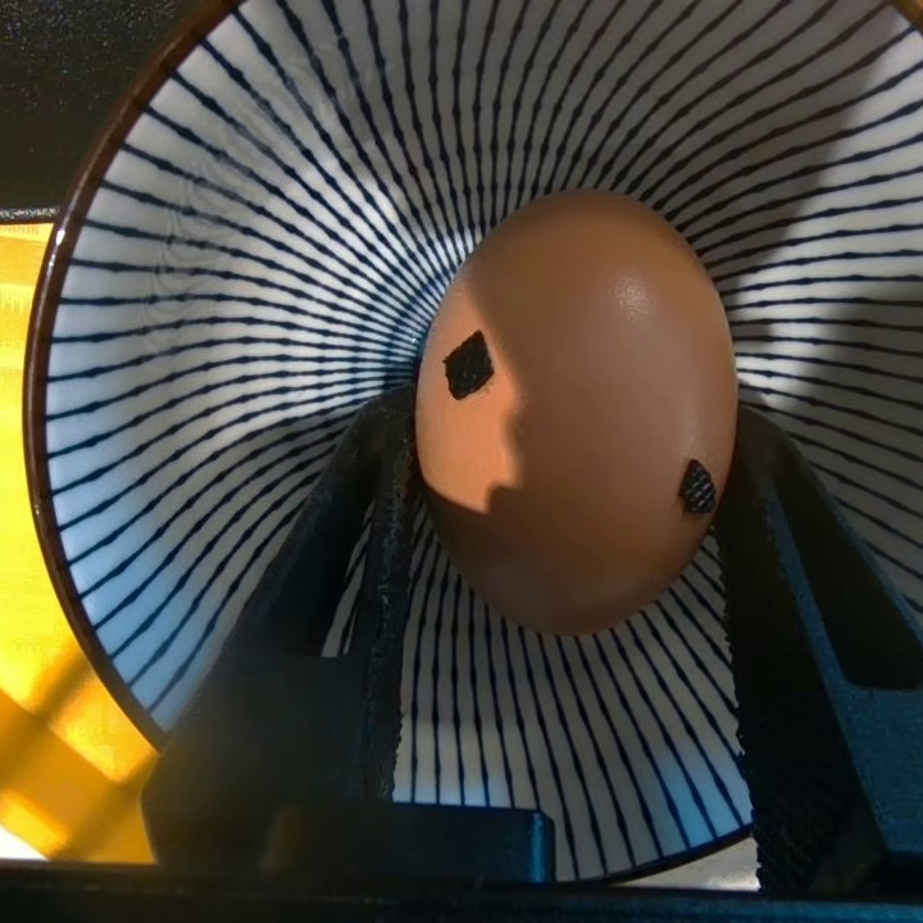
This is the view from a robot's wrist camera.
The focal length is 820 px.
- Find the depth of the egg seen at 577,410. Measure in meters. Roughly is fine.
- 0.09 meters.
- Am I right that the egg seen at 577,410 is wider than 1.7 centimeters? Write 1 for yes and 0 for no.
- 1
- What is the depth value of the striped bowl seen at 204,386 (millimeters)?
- 106 millimeters.
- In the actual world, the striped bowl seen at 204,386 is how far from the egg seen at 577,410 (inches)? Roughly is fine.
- 2 inches.
